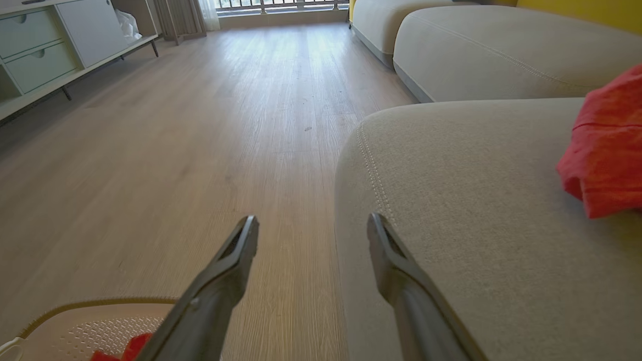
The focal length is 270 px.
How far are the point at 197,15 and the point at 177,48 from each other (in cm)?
55.7

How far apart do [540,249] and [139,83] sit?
2.042 metres

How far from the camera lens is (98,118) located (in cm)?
125.8

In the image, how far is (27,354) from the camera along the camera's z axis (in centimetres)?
33.6

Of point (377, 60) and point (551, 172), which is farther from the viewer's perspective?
point (377, 60)

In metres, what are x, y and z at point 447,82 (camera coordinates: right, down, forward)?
(0.427, -0.330, 0.928)

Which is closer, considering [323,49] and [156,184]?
[156,184]

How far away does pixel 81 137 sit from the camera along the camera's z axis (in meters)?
1.108

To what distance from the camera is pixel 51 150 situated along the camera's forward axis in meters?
1.037

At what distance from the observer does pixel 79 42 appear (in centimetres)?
132.5

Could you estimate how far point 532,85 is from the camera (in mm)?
591

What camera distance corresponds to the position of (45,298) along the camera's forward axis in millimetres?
545

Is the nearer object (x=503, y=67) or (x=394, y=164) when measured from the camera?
(x=394, y=164)

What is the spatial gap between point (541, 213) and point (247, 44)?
2.515 meters

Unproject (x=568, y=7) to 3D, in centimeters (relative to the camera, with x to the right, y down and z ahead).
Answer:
(95.3, -66.6, 102.5)

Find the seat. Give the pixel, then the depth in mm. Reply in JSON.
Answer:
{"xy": [453, 190], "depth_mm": 253}

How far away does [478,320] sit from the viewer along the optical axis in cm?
17.0

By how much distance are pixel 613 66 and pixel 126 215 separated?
117.1 centimetres

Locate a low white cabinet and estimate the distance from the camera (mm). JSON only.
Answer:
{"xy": [41, 57], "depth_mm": 1138}
